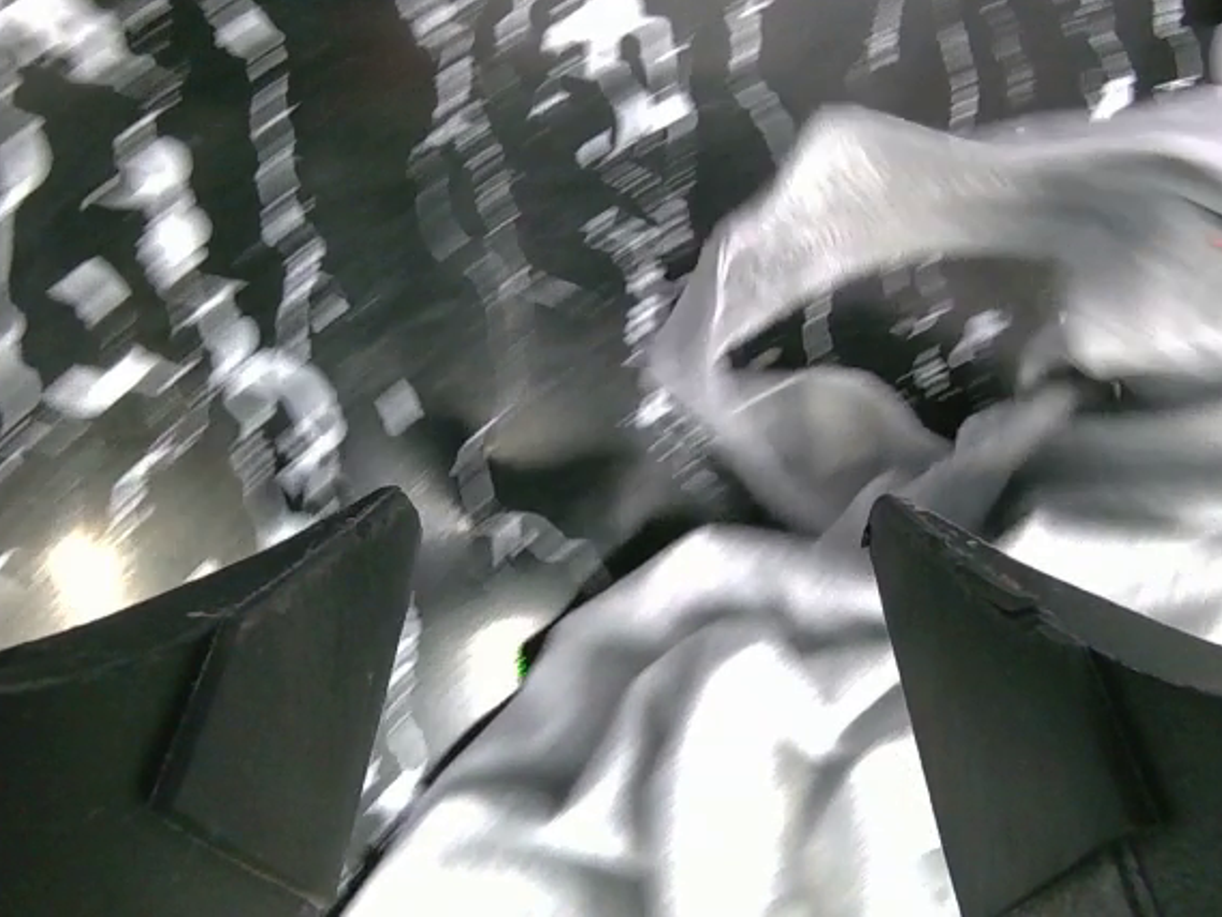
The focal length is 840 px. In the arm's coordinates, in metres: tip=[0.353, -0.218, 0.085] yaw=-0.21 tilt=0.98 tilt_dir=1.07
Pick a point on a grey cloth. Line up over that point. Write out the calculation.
Grey cloth: at (701, 754)
Where the gripper would land: (539, 496)
Gap right in the picture: about 0.030 m
Gap up in the picture: about -0.057 m
Picture right, in the arm's axes = (cos(yaw), sin(yaw)) = (cos(-0.21), sin(-0.21)) = (0.978, -0.208)
Picture up, in the arm's axes = (-sin(yaw), cos(yaw)) = (0.208, 0.978)
Move = gap right * picture right + gap up * picture up = 0.030 * (0.978, -0.208) + (-0.057) * (0.208, 0.978) = (0.017, -0.062) m
Target = tip + move = (0.353, -0.218) + (0.017, -0.062) = (0.370, -0.280) m
Length of the move = sqrt(0.017^2 + (-0.062)^2) = 0.064 m
Lined up already (within 0.02 m)? 0.064 >= 0.02, so no
